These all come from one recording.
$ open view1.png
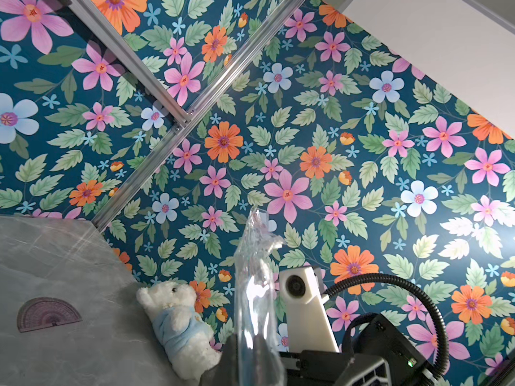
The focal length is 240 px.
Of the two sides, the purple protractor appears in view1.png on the left.
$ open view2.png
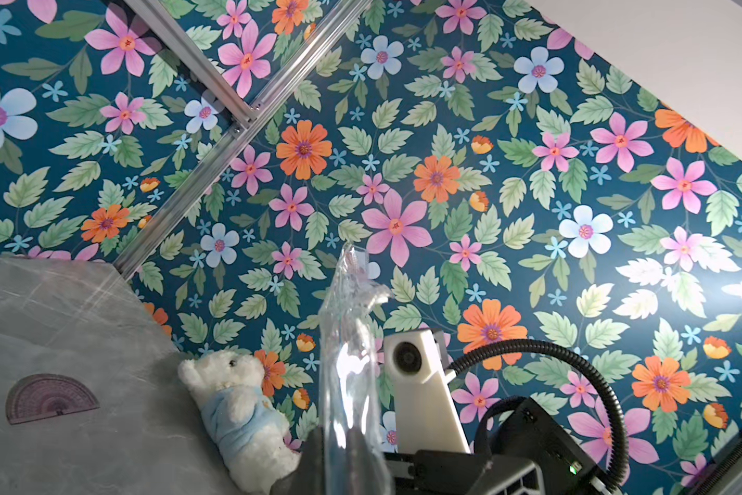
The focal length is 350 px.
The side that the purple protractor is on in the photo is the left.
